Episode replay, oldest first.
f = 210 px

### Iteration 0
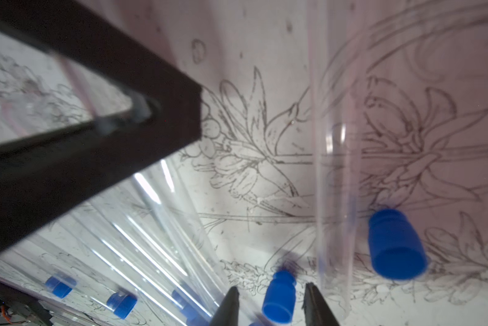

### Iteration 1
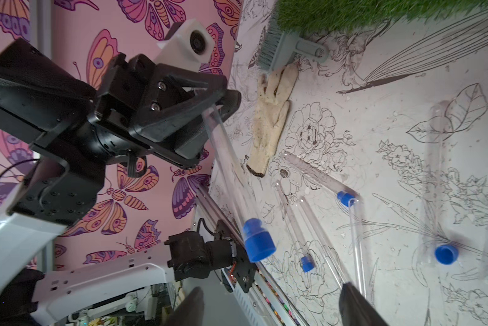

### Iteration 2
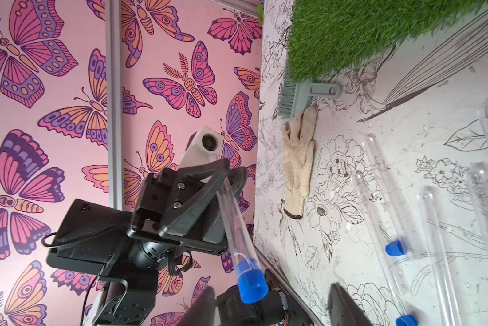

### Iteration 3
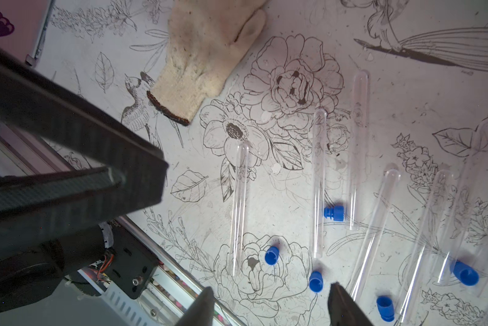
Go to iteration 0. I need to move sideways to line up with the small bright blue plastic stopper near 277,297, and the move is 0.2cm right.
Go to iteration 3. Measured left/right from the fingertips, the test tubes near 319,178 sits 5.0cm right.
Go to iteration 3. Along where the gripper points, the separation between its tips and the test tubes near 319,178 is 14.3cm.
